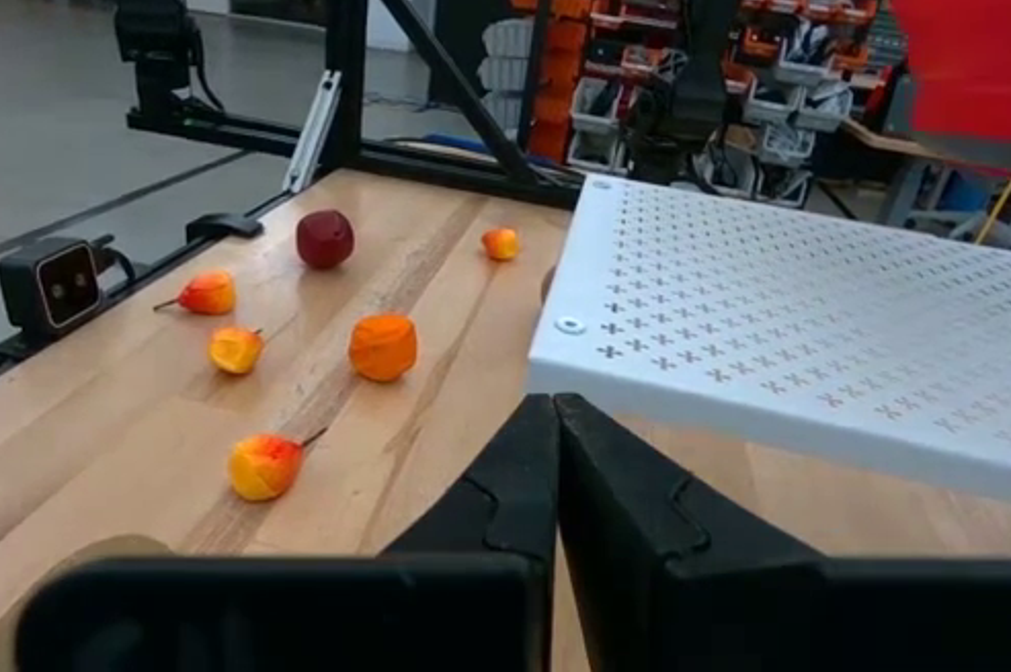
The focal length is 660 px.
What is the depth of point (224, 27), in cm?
542.2
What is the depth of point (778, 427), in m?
0.18
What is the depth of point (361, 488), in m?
0.32
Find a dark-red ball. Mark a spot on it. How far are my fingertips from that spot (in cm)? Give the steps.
Where the fingertips would meet: at (549, 419), depth ≈ 10.9 cm
Dark-red ball: at (325, 232), depth ≈ 52.7 cm
Ahead = object depth − fingertip depth = 52.7 − 10.9 = 41.8 cm
Right of the fingertips ≈ -13.8 cm
Down from the fingertips ≈ -7.8 cm
Straight-line distance = √(ahead² + right² + down²) = √(41.8² + (-13.8)² + (-7.8)²) = 44.7 cm
